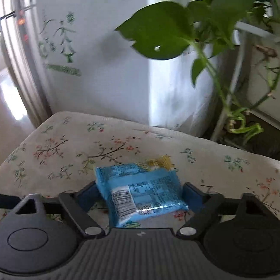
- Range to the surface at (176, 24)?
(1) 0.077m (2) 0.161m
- (1) 0.077m
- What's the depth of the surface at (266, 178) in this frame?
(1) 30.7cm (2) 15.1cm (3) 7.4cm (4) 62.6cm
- (2) 15.1cm
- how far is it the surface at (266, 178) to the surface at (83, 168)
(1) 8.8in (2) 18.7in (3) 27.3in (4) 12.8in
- (1) 8.8in
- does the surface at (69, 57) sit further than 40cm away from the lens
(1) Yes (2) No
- (2) No
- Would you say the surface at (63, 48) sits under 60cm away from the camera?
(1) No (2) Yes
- (2) Yes
